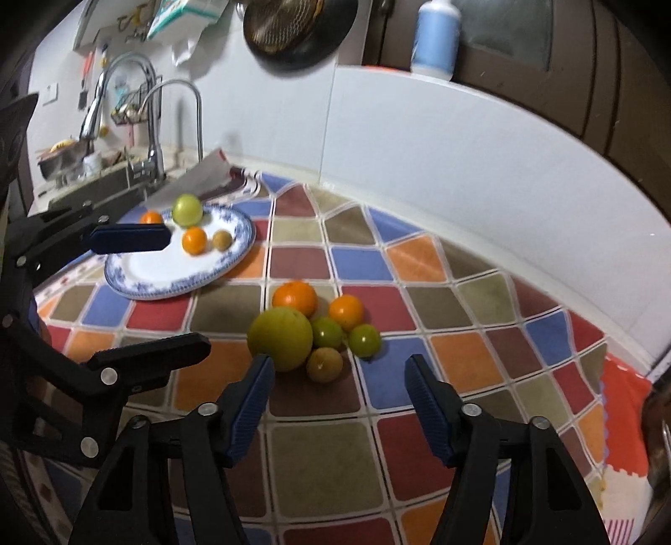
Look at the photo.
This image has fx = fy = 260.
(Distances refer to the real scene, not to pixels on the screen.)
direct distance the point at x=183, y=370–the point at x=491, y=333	31.7cm
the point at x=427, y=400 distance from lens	8.6cm
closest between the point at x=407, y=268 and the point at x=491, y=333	the point at x=491, y=333
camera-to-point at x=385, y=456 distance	15.4cm
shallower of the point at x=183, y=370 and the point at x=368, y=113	the point at x=183, y=370
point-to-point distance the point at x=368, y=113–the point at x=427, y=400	35.9cm
